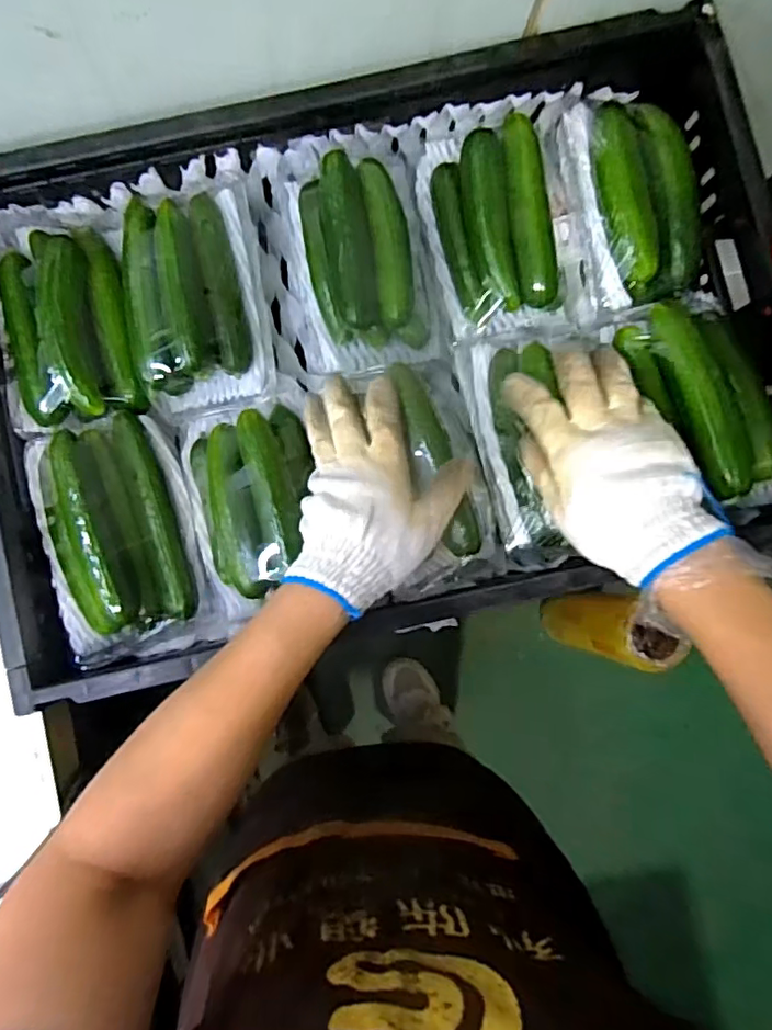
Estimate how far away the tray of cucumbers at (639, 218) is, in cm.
49.0
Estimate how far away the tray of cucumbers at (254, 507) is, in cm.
46.2
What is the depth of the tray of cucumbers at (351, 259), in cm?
49.4
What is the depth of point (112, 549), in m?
0.438
